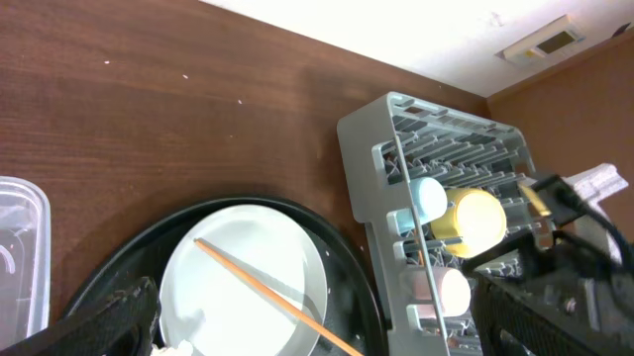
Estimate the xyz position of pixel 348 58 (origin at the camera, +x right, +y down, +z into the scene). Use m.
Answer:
(0.056, -0.222, 0.593)

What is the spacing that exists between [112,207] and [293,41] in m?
0.367

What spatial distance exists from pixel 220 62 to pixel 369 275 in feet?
1.141

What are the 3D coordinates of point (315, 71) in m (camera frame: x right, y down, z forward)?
(-0.004, -0.177, 0.530)

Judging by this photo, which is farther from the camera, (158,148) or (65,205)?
(158,148)

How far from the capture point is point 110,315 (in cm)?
7.3

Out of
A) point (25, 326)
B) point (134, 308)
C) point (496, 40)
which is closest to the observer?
point (134, 308)

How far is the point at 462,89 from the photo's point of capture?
33.79 inches

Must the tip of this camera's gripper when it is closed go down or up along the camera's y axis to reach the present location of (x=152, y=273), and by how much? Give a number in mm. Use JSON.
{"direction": "down", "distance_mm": 55}

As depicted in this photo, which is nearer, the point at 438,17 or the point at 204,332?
the point at 204,332

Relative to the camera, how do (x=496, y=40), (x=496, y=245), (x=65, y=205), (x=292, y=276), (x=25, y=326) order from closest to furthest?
(x=25, y=326) → (x=65, y=205) → (x=496, y=245) → (x=292, y=276) → (x=496, y=40)

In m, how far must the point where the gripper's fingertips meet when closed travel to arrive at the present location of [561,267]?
0.251

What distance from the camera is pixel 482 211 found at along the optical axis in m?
0.510

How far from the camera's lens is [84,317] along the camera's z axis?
6.8 cm

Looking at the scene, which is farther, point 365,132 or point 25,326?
point 365,132

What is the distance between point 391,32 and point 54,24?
0.486 meters

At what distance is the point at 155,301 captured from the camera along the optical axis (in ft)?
0.313

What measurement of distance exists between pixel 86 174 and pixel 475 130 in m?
0.648

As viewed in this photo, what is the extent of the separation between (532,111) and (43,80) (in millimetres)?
993

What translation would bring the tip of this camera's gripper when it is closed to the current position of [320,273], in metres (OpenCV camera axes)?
(0.004, 0.083, 0.302)

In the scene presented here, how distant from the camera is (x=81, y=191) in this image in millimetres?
289

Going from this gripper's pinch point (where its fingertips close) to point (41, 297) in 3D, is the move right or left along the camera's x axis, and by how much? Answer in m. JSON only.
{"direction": "left", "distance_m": 0.212}

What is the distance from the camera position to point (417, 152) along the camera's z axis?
0.594m

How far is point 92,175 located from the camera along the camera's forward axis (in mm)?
298

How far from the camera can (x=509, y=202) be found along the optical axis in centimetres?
63.1

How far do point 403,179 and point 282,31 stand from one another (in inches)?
11.94

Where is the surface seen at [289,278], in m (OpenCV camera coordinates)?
(-0.033, 0.118, 0.382)
